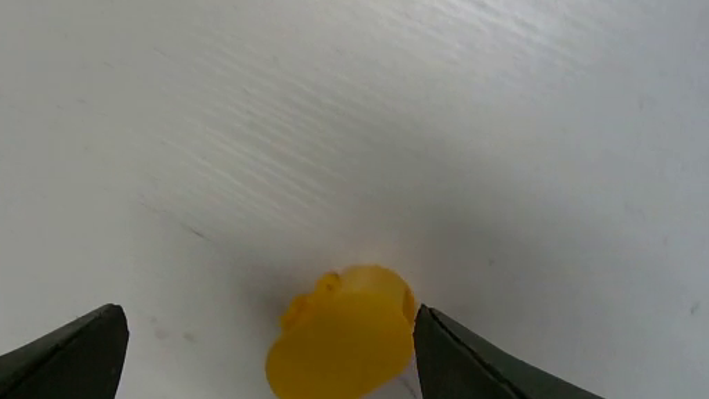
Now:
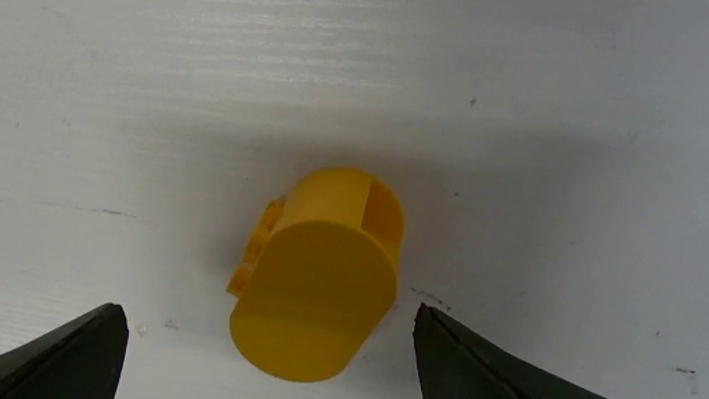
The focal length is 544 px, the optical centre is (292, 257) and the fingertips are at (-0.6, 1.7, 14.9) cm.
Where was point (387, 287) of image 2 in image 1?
[401, 353]
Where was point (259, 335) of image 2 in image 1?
[290, 366]
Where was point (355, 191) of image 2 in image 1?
[393, 285]
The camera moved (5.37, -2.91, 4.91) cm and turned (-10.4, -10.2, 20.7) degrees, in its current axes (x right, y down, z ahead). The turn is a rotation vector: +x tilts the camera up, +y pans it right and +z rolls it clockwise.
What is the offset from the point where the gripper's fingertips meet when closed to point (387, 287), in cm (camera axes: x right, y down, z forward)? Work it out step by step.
In image 1: (401, 353)
Lens distortion: small
Corrected for the turn = (401, 353) rotated by (10.4, 10.2, -20.7) degrees = (514, 193)
Disparity in x = 514 - 387 = 127 px
Pixels from centre = 514 - 292 = 222 px
Depth = (focal length × move right - pixels from centre × move ahead) / disparity = (544 × 5.37 - 222 × 4.91) / 127 = (2921.28 - 1090.02) / 127 = 1831.26 / 127 = 14.4 cm
Right of the camera = (x - centre x) × depth / focal length = (387 - 292) × 14.4 / 544 = 2.5 cm
Down from the camera = (y - centre y) × depth / focal length = (287 - 257) × 14.4 / 544 = 0.8 cm
From the fingertips = (right, down, depth) - fingertips = (2.5, 0.8, 14.4) - (-0.6, 1.7, 14.9) = (3.1, -0.9, -0.5) cm
Would the fingertips close on that exact spot? maybe
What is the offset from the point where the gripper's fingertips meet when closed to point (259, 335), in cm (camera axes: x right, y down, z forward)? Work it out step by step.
In image 1: (290, 366)
Lens distortion: small
Corrected for the turn = (290, 366) rotated by (10.4, 10.2, -20.7) degrees = (406, 245)
Disparity in x = 406 - 259 = 147 px
Pixels from centre = 406 - 292 = 114 px
Depth = (focal length × move right - pixels from centre × move ahead) / disparity = (544 × 5.37 - 114 × 4.91) / 147 = (2921.28 - 559.74) / 147 = 2361.54 / 147 = 16.1 cm
Right of the camera = (x - centre x) × depth / focal length = (259 - 292) × 16.1 / 544 = -1.0 cm
Down from the camera = (y - centre y) × depth / focal length = (335 - 257) × 16.1 / 544 = 2.3 cm
From the fingertips = (right, down, depth) - fingertips = (-1.0, 2.3, 16.1) - (-0.6, 1.7, 14.9) = (-0.4, 0.6, 1.2) cm
Would the fingertips close on that exact spot? maybe
